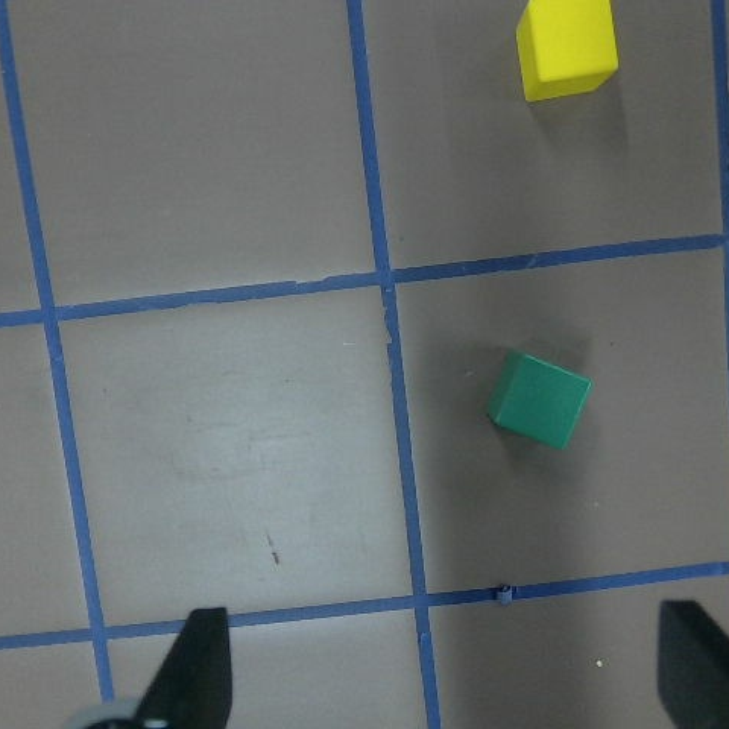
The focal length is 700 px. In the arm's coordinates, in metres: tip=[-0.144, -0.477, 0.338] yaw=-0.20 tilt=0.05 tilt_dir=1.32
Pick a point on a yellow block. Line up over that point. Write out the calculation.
Yellow block: at (567, 37)
Spot straight below the gripper: (404, 417)
Error right in the picture ~ 0.103 m
Error up in the picture ~ 0.239 m
Picture right, in the arm's axes = (cos(yaw), sin(yaw)) = (cos(-0.20), sin(-0.20)) = (0.980, -0.199)
Picture up, in the arm's axes = (-sin(yaw), cos(yaw)) = (0.199, 0.980)
Move = error right * picture right + error up * picture up = 0.103 * (0.980, -0.199) + 0.239 * (0.199, 0.980) = (0.149, 0.214) m
New position = tip + move = (-0.144, -0.477) + (0.149, 0.214) = (0.005, -0.263) m
Length of the move = sqrt(0.149**2 + 0.214**2) = 0.261 m
Already lined up (within 0.02 m)? 0.261 >= 0.02, so no
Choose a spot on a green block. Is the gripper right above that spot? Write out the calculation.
Green block: at (539, 398)
Spot straight below the gripper: (404, 417)
Error right in the picture ~ 0.085 m
Error up in the picture ~ 0.017 m
Picture right, in the arm's axes = (cos(yaw), sin(yaw)) = (cos(-0.20), sin(-0.20)) = (0.980, -0.199)
Picture up, in the arm's axes = (-sin(yaw), cos(yaw)) = (0.199, 0.980)
Move = error right * picture right + error up * picture up = 0.085 * (0.980, -0.199) + 0.017 * (0.199, 0.980) = (0.087, 0.000) m
New position = tip + move = (-0.144, -0.477) + (0.087, 0.000) = (-0.057, -0.477) m
Length of the move = sqrt(0.087**2 + 0.000**2) = 0.087 m
Lined up (within 0.02 m)? 0.087 >= 0.02, so no
